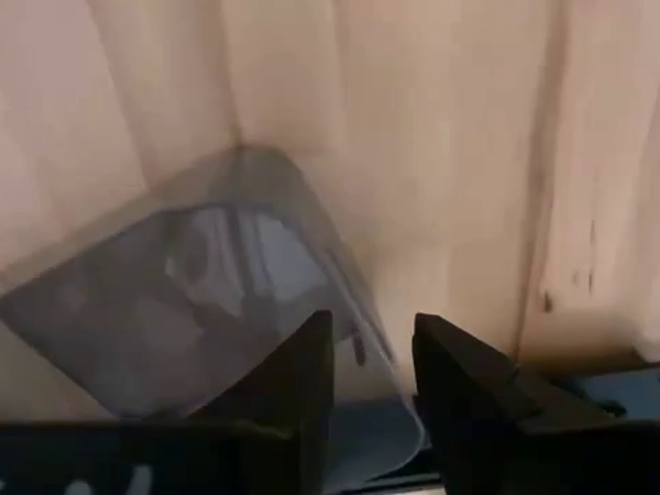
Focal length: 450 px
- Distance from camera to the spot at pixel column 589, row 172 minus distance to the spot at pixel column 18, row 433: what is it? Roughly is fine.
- 0.17 meters
